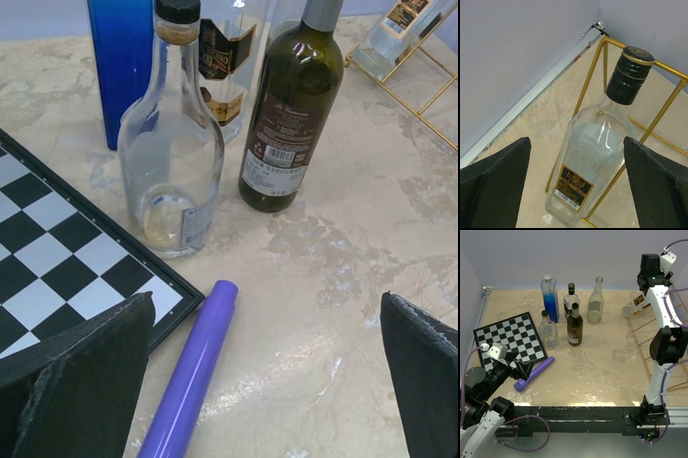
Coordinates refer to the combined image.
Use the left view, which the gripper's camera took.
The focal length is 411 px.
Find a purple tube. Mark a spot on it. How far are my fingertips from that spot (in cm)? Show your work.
Where the fingertips would meet: at (266, 300), depth: about 14.8 cm
Purple tube: at (188, 381), depth: about 33.6 cm
Forward = object depth - fingertip depth = 33.6 - 14.8 = 18.8 cm
Right of the fingertips: about -7.5 cm
Down from the fingertips: about 9.9 cm
Straight-line distance = sqrt(forward^2 + right^2 + down^2) = sqrt(18.8^2 + (-7.5)^2 + 9.9^2) = 22.5 cm
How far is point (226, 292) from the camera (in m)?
0.396
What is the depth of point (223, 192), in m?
0.499
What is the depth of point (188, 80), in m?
0.298
